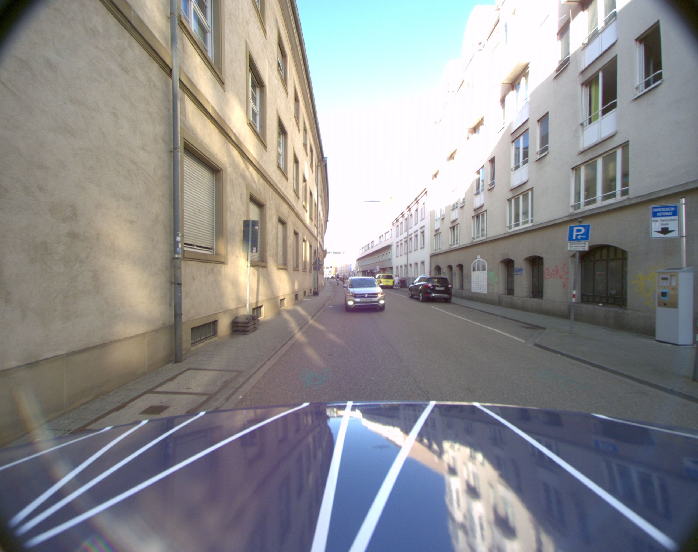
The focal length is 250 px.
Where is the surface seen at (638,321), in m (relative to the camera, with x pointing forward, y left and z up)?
(6.33, -7.43, -1.11)

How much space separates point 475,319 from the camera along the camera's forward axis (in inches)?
396

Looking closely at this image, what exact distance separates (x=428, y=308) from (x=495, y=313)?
3.09m

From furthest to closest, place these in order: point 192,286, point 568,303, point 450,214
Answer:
point 450,214
point 568,303
point 192,286

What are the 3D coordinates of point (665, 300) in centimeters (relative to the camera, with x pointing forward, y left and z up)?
(594, -765, -53)

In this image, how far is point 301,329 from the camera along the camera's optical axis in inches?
303

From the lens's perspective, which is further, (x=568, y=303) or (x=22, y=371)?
(x=568, y=303)

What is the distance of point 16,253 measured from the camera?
2.29 meters

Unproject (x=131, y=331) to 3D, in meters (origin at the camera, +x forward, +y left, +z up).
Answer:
(3.49, 3.13, -0.76)

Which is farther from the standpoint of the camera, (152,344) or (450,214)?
(450,214)

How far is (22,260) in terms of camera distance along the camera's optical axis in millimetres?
2361

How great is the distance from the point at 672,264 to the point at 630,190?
2.07 m

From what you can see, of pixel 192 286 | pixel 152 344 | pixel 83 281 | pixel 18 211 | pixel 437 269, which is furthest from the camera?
pixel 437 269

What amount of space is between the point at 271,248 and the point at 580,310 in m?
10.9

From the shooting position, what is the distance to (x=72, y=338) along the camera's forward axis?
9.05 feet

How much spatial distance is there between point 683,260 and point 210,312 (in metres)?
10.4

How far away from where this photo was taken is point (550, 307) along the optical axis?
9175mm

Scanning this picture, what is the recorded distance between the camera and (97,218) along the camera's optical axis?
9.91 ft

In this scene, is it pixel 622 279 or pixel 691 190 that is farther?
pixel 622 279

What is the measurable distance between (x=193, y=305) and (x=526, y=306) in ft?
39.5

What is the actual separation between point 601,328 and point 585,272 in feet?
9.00

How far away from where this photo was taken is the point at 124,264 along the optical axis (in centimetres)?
338

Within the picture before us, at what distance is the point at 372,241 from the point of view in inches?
2119
